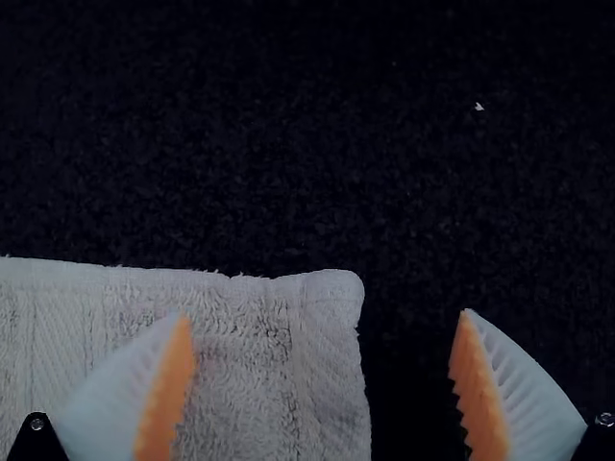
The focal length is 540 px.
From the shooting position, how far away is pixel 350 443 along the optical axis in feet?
0.368

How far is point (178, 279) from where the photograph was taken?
0.398 feet

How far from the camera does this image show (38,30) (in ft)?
0.460

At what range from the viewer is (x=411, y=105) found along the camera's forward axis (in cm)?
14.3

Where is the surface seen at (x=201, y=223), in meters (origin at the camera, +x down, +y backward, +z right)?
(-0.004, -0.126, -0.027)

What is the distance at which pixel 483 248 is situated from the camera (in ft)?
0.433

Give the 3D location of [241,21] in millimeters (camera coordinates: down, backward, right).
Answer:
(-66, -146, -22)

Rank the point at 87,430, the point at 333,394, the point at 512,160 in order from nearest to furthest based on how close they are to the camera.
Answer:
1. the point at 87,430
2. the point at 333,394
3. the point at 512,160

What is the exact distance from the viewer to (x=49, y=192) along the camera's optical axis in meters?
0.125

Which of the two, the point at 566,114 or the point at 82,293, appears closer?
the point at 82,293

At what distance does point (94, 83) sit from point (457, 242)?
0.362ft

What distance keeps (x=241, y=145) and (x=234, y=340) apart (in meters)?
0.049

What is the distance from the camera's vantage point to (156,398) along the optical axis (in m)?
0.094

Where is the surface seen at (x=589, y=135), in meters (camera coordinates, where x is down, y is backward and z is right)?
(-0.034, -0.148, 0.089)

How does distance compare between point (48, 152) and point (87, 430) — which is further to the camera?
point (48, 152)

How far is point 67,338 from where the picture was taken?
0.374 ft

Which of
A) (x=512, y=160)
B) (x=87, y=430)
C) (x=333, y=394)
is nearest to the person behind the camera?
(x=87, y=430)

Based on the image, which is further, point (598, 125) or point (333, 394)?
point (598, 125)

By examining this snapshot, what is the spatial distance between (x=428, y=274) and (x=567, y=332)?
4.4 centimetres

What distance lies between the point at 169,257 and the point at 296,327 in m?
0.035

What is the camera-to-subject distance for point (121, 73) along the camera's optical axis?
0.450 ft

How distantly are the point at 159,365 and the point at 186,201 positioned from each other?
1.73 inches
